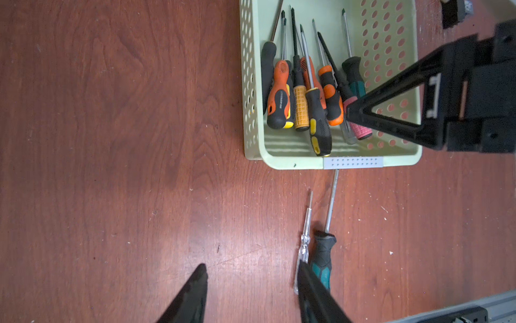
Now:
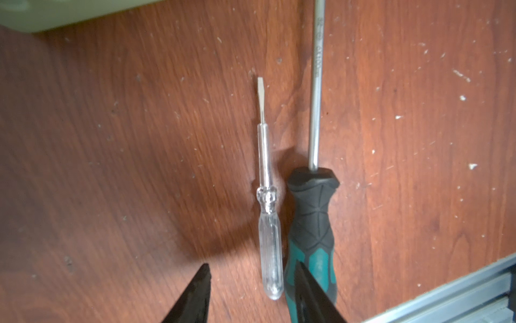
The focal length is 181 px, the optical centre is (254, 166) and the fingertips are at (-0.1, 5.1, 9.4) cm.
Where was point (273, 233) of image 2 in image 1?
[305, 257]
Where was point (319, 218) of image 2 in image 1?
[327, 254]
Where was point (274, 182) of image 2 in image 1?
[309, 234]
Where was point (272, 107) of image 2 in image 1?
[313, 202]
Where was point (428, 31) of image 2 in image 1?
[371, 189]
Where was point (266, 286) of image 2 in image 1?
[293, 289]
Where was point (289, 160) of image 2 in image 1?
[315, 226]
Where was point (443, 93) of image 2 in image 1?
[377, 214]
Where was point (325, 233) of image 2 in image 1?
[329, 261]
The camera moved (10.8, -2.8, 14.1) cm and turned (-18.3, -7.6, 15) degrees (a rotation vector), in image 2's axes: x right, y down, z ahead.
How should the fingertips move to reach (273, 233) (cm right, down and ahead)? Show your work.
Match in image 1: (305, 257)
Lens distortion: small
With the camera's turn undone = (305, 257) rotated by (18.3, 7.6, -15) degrees = (340, 178)
Parallax in x = 340 − 273 = 67 px
Pixels from centre = 340 − 254 = 86 px
Depth = (focal length × move right − pixels from centre × move ahead) / parallax = (181 × 10.8 − 86 × 14.1) / 67 = (1954.8 − 1212.6) / 67 = 742.2 / 67 = 11.1 cm
Right of the camera ≈ 1.2 cm
Down from the camera ≈ 3.8 cm
From the fingertips = (right, down, depth) − fingertips = (1.2, 3.8, 11.1) − (-0.1, 5.1, 9.4) = (1.3, -1.3, 1.7) cm
Between the fingers? no
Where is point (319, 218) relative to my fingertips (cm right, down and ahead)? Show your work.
Match in image 1: (327, 254)
Lens distortion: small, but non-square pixels can throw off triangulation
Depth ≈ 10.4 cm
Right of the camera ≈ 3.8 cm
Down from the camera ≈ 2.8 cm
From the fingertips = (right, down, depth) − fingertips = (3.8, 2.8, 10.4) − (-0.1, 5.1, 9.4) = (3.9, -2.3, 1.0) cm
Between the fingers? no
